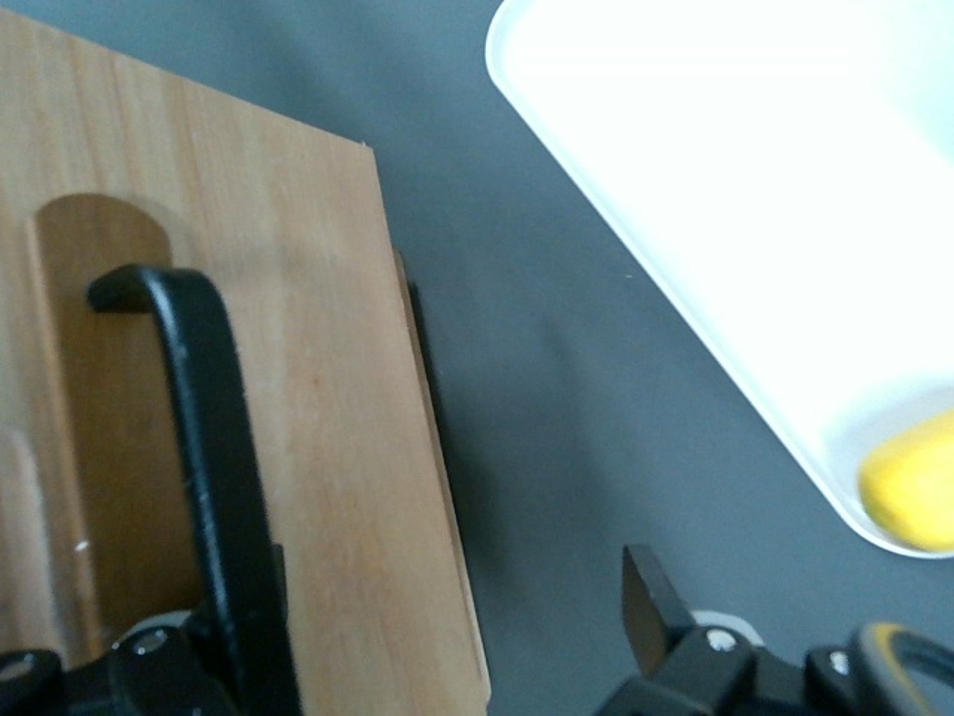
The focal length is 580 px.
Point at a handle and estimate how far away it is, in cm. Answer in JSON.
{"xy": [184, 302], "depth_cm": 11.0}
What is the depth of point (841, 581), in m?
0.29
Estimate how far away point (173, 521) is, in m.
0.15
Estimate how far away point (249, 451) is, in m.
0.11
